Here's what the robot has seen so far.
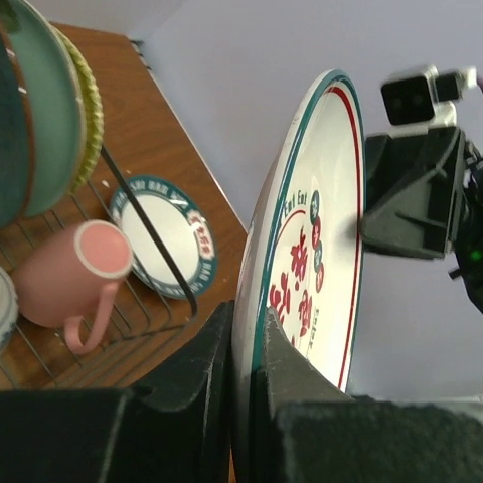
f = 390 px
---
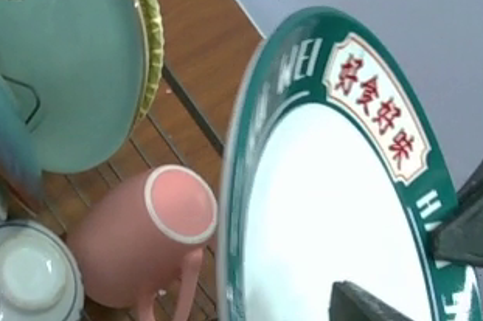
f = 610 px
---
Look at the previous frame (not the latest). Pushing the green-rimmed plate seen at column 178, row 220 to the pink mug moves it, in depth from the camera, closer
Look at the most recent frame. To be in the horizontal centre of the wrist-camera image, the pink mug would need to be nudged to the right.
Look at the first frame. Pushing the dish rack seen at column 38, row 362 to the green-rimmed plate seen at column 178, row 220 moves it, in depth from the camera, farther
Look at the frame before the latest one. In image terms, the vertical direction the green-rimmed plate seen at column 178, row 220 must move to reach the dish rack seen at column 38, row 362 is down.
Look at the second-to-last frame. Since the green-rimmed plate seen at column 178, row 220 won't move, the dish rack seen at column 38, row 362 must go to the right in the image to meet it.
